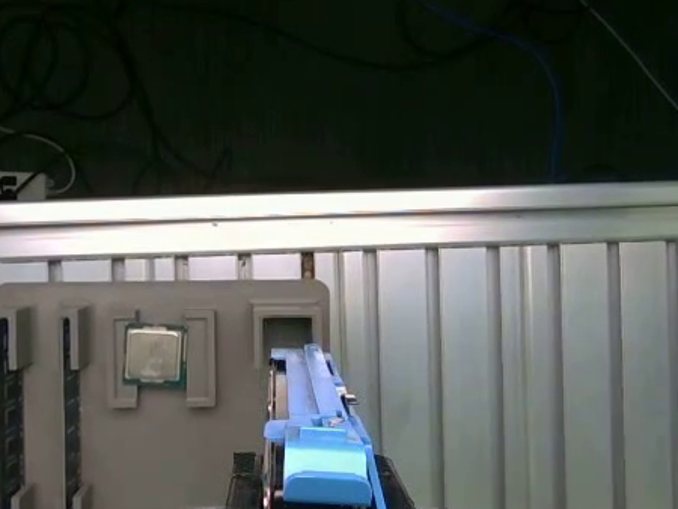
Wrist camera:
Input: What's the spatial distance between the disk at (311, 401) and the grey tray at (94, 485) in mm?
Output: 252
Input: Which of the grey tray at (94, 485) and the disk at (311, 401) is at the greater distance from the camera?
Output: grey tray
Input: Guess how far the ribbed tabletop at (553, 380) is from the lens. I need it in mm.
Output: 399
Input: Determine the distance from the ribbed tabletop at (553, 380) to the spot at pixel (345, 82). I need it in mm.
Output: 935
